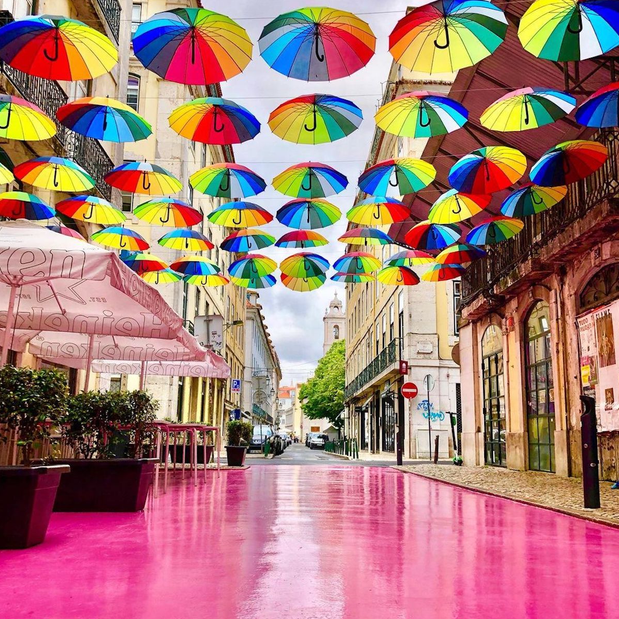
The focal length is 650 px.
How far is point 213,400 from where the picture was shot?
3804 cm

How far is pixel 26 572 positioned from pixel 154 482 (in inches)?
256

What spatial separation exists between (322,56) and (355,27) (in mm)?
507

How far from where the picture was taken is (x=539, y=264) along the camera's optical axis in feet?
47.5

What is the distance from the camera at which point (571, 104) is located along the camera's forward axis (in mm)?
8839

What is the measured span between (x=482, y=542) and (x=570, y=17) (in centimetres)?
582

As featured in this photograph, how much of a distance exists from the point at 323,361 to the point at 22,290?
230 feet

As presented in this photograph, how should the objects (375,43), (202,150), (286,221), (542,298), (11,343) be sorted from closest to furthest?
(375,43) → (11,343) → (286,221) → (542,298) → (202,150)

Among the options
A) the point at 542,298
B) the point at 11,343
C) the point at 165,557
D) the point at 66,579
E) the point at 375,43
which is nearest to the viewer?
the point at 66,579

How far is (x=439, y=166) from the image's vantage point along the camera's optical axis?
61.8 feet

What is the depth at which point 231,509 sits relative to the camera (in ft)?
24.9

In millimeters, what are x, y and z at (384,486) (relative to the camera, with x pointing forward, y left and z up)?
(11892, -1375, -3249)

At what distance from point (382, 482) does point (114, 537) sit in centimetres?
831

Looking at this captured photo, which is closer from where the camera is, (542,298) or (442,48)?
(442,48)

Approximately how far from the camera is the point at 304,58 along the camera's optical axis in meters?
7.89

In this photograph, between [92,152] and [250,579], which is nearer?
[250,579]

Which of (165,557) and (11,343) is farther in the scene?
(11,343)

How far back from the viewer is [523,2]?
10.6 meters

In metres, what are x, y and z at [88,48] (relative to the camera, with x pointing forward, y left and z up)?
(7.96, 2.71, 3.21)

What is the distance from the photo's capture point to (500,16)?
7433mm

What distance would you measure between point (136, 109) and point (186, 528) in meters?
25.0

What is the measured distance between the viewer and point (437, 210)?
1247cm

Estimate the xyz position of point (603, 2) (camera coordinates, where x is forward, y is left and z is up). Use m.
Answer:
(7.14, -3.24, 3.39)
